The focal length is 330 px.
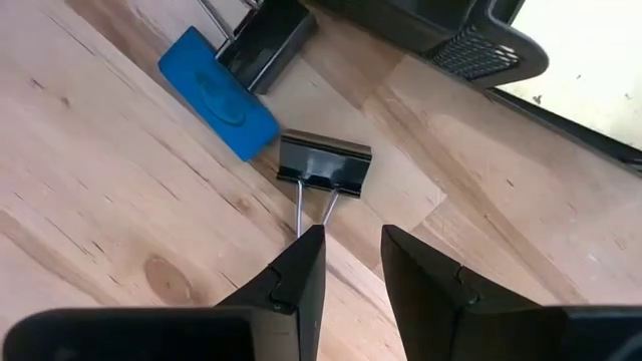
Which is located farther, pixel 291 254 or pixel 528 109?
pixel 528 109

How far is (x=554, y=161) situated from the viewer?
4.81 inches

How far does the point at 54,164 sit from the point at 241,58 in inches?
3.62

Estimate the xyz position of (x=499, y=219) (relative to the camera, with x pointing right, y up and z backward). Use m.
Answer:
(0.068, -0.015, -0.128)

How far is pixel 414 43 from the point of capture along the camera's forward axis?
0.336ft

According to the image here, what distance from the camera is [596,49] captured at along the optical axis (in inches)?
4.31

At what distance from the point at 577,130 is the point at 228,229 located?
0.452 feet

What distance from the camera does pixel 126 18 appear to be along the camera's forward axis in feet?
0.389

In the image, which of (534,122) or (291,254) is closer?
(291,254)

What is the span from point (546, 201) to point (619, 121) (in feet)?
0.118

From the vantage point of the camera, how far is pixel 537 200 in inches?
4.95

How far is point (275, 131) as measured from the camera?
119 mm

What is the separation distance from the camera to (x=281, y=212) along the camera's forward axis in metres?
0.132

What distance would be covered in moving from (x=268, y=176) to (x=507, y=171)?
92 mm

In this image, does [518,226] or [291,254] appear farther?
[518,226]

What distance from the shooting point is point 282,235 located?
0.134 meters

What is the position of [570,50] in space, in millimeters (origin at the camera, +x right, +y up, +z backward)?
(83, 45, -110)

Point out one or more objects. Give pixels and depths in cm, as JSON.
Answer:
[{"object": "blue block", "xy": [218, 92], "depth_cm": 11.7}]
